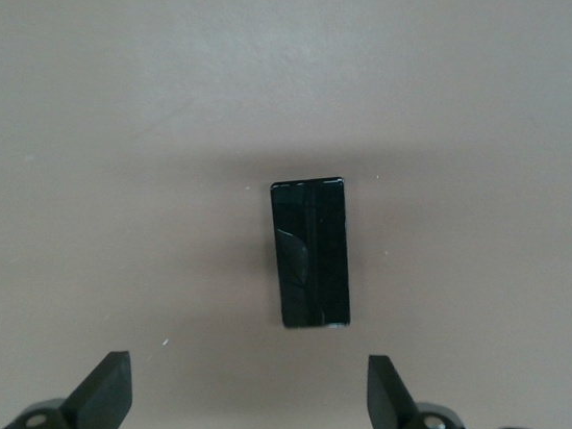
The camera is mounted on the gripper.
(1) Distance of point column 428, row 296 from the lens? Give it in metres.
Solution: Depth: 0.424 m.
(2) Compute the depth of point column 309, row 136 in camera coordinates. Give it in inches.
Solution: Close to 15.0 in.
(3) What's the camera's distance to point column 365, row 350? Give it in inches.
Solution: I'd say 17.3 in.
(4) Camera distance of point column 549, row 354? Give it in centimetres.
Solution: 44.3 cm, roughly.
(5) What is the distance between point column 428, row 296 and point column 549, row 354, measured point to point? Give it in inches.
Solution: About 6.2 in apart.
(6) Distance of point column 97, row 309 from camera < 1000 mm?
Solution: yes
